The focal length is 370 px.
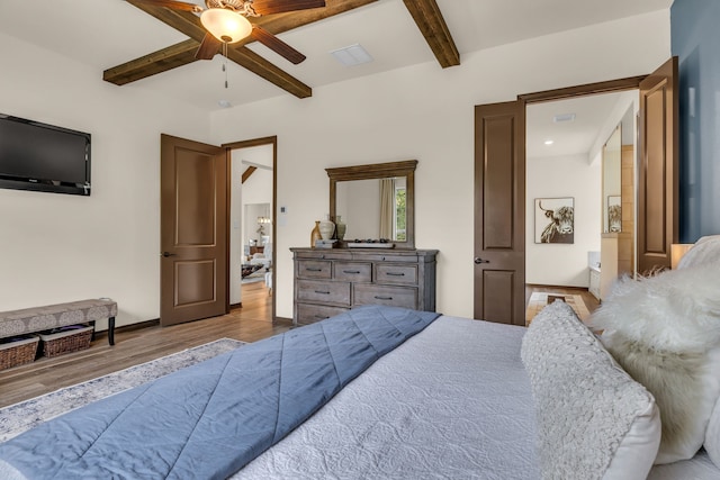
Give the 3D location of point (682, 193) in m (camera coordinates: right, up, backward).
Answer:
(2.25, 0.32, -2.56)

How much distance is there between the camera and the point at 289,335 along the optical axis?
1.58 metres

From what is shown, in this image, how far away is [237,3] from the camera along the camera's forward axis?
2117mm

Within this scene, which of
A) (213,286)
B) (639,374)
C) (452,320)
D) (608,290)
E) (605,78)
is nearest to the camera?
(639,374)

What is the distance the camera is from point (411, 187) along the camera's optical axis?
3773 millimetres

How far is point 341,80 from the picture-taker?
4129 mm

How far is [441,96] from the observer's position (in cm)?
362

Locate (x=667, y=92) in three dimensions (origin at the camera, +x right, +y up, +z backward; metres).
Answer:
(2.05, 0.98, -2.43)

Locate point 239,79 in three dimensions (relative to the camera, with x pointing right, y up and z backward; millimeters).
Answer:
(-1344, 1788, -4062)

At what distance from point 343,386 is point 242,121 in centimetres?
453

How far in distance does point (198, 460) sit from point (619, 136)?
6.22m

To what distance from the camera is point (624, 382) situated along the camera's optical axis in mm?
622

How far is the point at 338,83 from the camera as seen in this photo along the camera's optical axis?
4.19m

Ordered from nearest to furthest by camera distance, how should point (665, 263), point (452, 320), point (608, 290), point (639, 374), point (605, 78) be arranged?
point (639, 374)
point (608, 290)
point (452, 320)
point (665, 263)
point (605, 78)

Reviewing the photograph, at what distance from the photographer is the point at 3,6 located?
2809mm

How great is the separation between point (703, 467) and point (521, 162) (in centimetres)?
290

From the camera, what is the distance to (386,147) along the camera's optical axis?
393 centimetres

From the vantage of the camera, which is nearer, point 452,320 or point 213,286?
point 452,320

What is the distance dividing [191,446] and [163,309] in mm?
4033

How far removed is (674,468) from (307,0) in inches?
94.8

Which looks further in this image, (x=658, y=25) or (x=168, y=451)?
(x=658, y=25)

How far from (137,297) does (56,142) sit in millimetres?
1793

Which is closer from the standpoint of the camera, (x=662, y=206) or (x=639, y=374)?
(x=639, y=374)
